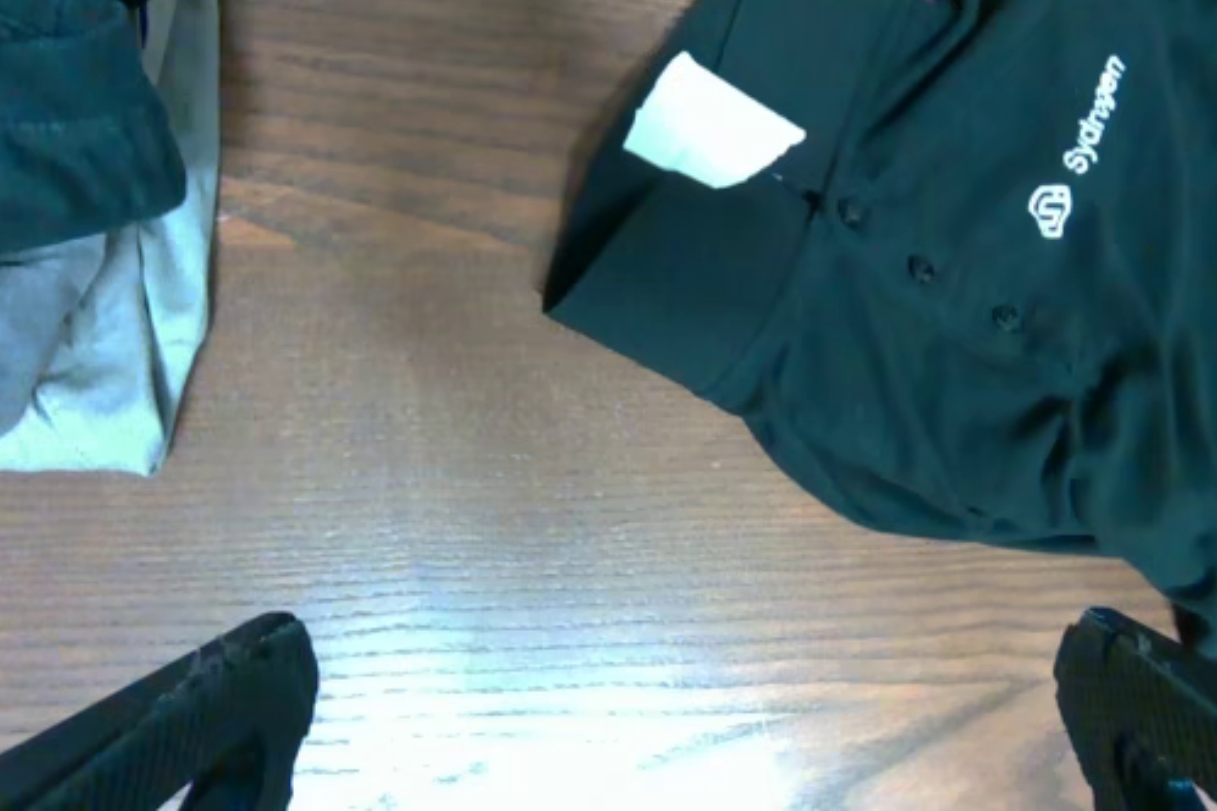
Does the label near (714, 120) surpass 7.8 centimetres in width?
no

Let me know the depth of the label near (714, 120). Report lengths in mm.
312 millimetres

